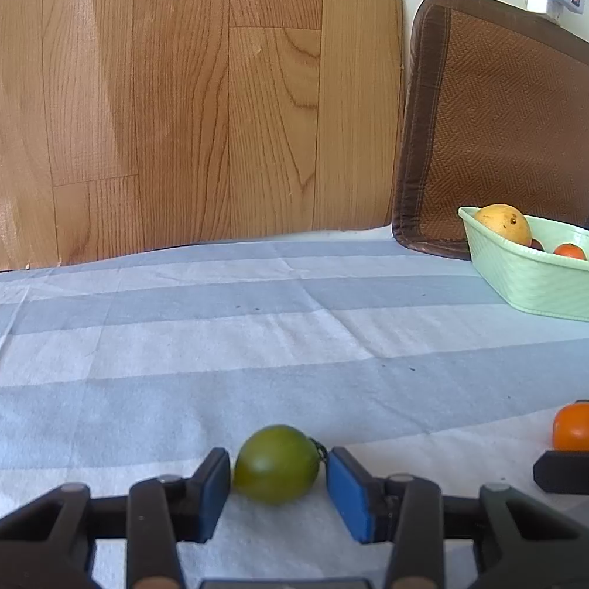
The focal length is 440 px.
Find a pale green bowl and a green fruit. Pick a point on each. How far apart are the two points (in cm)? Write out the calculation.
Pale green bowl: pixel (545, 283), depth ≈ 28.5 cm
Green fruit: pixel (278, 462), depth ≈ 14.4 cm
Gap in the image plane ≈ 21.8 cm
Depth gap = 28.5 - 14.4 = 14.1 cm
Distance = √(gap in the image plane² + depth gap²) = √(21.8² + 14.1²) = 26.0 cm
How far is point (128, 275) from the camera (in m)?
0.352
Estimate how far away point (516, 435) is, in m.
0.192
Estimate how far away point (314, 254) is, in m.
0.410
